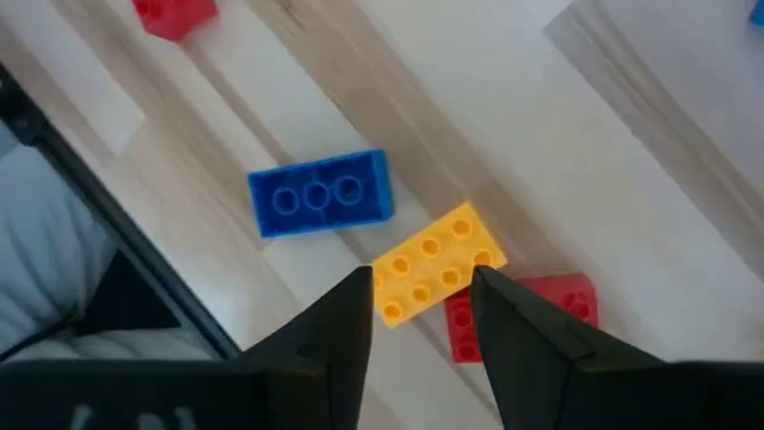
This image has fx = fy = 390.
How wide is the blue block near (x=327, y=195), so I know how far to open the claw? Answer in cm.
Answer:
3.2
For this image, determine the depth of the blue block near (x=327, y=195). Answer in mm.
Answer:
180
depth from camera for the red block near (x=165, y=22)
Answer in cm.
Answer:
18.6
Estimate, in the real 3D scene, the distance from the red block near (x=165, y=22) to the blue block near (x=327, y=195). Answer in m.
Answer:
0.117
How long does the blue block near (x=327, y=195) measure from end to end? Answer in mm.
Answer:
64
